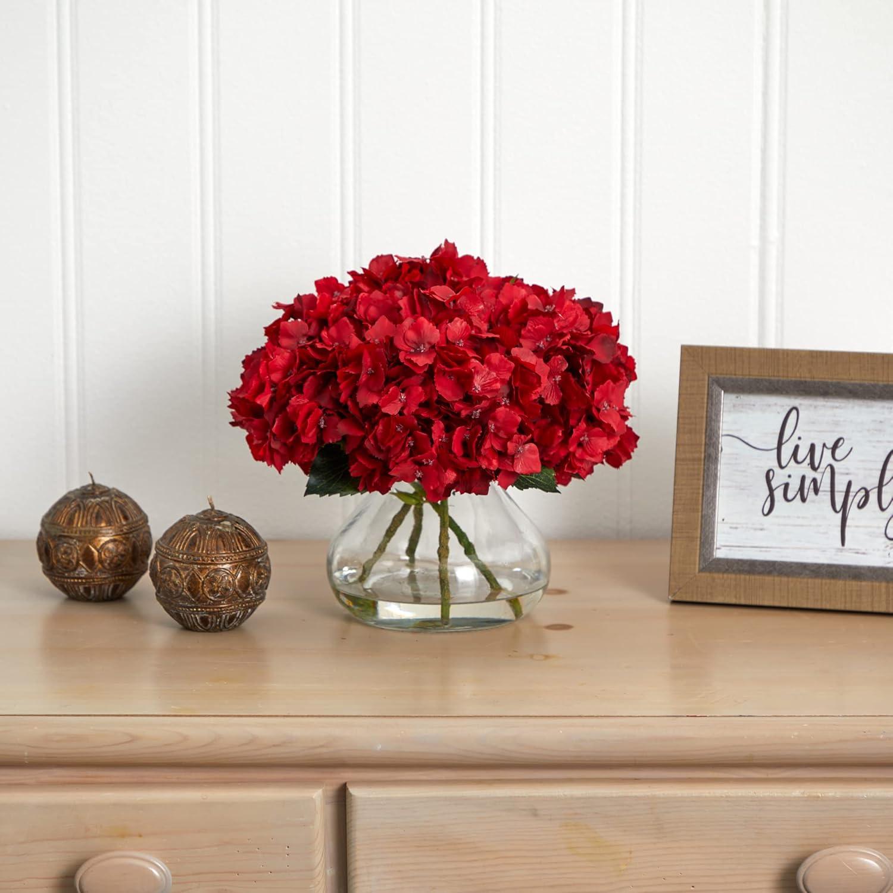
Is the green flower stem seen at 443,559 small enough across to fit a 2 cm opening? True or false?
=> True
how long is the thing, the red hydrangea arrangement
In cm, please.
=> 24.0 cm
